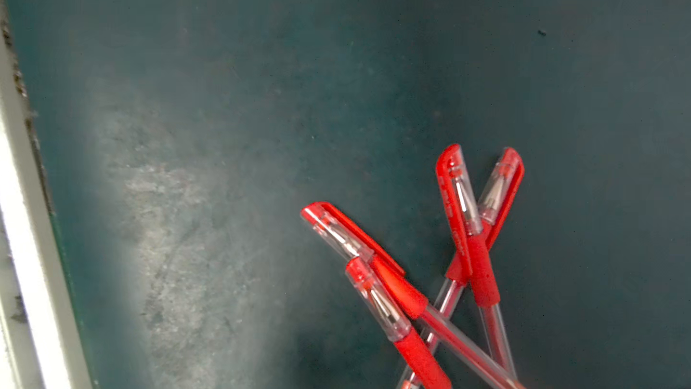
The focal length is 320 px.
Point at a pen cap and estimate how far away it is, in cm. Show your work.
Position in the image: (392, 319)
Edge pixels: (352, 260), (404, 337)
Span in pixels = sqrt((404 - 352)**2 + (337 - 260)**2) = 93 px
True span ~ 4.1 cm
Distance = focal length * true span / span in pixels = 320 * 4.1 / 93 = 14.1 cm
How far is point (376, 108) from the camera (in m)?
0.158
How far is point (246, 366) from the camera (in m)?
0.144
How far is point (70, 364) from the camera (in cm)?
13.5
